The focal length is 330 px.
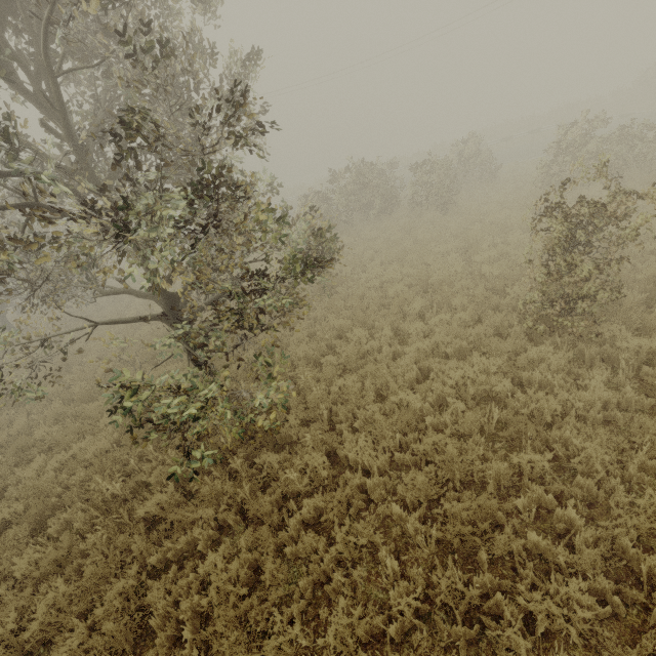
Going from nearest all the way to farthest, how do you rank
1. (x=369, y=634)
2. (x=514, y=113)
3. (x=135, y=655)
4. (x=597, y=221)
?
1. (x=369, y=634)
2. (x=135, y=655)
3. (x=597, y=221)
4. (x=514, y=113)

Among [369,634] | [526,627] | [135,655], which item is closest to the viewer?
[526,627]

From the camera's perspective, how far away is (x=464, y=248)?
1208 centimetres

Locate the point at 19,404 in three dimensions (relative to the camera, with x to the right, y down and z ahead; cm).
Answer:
(-1049, 260, 1117)

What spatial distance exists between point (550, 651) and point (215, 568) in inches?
160

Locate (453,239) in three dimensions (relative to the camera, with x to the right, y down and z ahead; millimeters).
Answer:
(5180, -3658, 13531)

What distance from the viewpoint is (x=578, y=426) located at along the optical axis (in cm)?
454

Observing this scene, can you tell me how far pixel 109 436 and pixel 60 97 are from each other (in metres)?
7.00

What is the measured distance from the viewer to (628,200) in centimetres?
541

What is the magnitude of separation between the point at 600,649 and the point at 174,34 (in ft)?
39.9

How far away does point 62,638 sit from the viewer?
4.50 m

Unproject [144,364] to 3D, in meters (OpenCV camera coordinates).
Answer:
(-6.46, 1.28, 11.51)

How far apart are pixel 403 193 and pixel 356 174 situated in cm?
641

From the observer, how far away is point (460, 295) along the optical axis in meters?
8.89

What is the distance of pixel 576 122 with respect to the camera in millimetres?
13242

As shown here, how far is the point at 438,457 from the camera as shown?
475cm

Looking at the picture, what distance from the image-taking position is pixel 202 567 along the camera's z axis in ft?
15.3

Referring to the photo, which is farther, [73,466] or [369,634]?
[73,466]

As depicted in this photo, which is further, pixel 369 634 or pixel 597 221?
pixel 597 221

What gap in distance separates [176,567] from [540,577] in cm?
497

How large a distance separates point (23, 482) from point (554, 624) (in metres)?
10.1

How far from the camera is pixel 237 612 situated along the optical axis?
3.96 metres
